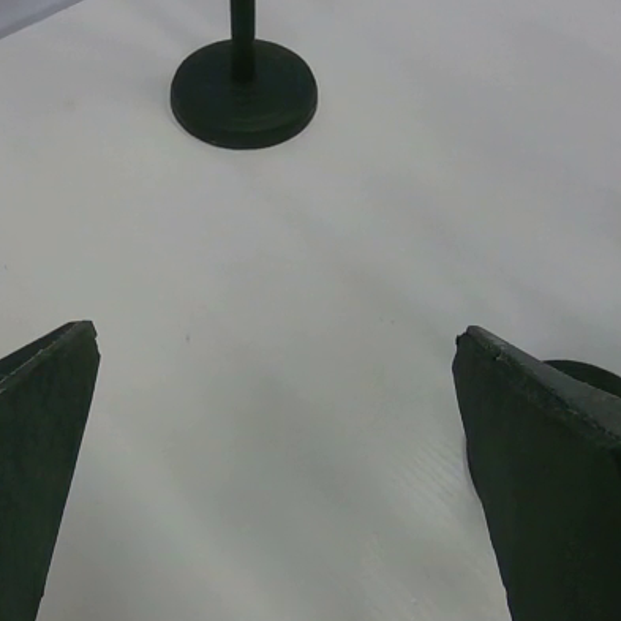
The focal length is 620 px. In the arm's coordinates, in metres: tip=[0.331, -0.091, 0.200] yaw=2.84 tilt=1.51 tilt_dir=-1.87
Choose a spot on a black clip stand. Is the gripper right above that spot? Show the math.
Black clip stand: at (244, 92)
Spot straight below the gripper: (279, 531)
Gap right in the picture: about -0.024 m
Gap up in the picture: about 0.293 m
Picture right, in the arm's axes = (cos(yaw), sin(yaw)) = (cos(2.84), sin(2.84)) = (-0.955, 0.297)
Picture up, in the arm's axes = (-sin(yaw), cos(yaw)) = (-0.297, -0.955)
Move = gap right * picture right + gap up * picture up = -0.024 * (-0.955, 0.297) + 0.293 * (-0.297, -0.955) = (-0.064, -0.287) m
Goal = tip + move = (0.331, -0.091) + (-0.064, -0.287) = (0.267, -0.378) m
Length of the move = sqrt((-0.064)^2 + (-0.287)^2) = 0.294 m
Lined up (within 0.02 m)? 0.294 >= 0.02, so no
